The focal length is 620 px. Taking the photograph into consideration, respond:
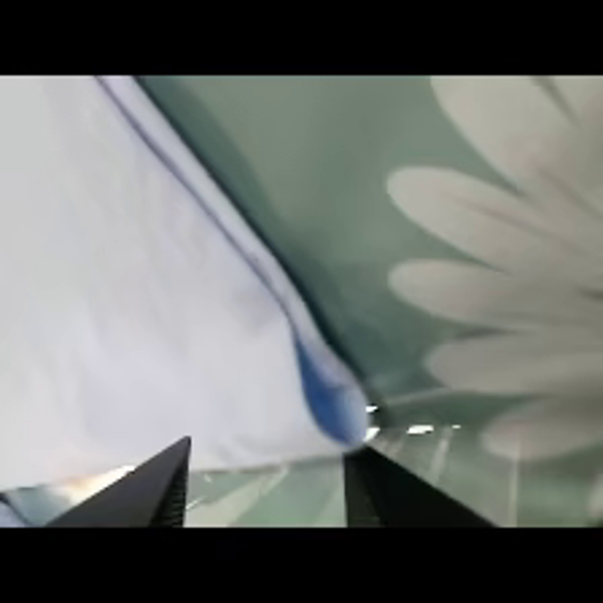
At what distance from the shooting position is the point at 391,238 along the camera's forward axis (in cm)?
14.5

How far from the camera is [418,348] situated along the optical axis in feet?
0.528

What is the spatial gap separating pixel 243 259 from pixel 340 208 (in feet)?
0.114

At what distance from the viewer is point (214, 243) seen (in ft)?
0.570

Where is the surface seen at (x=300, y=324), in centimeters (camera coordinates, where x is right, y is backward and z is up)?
(1.1, -17.3, 0.3)

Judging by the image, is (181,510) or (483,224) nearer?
(483,224)

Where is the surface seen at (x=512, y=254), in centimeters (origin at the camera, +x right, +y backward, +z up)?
(5.3, -13.0, 1.7)

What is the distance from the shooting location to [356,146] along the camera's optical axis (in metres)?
0.136

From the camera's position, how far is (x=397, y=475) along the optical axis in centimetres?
16.1

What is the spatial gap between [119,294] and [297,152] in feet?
0.310

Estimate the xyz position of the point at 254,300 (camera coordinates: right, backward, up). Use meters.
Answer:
(-0.002, -0.178, 0.010)

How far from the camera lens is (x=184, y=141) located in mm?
162

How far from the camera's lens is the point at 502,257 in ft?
0.431

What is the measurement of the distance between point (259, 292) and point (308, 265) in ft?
0.057

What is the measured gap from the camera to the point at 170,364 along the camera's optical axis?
0.726 feet

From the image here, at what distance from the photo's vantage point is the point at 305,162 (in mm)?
146

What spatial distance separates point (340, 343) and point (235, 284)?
3.5cm

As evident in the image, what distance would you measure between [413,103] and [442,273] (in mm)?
39

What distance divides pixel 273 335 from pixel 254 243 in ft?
0.096
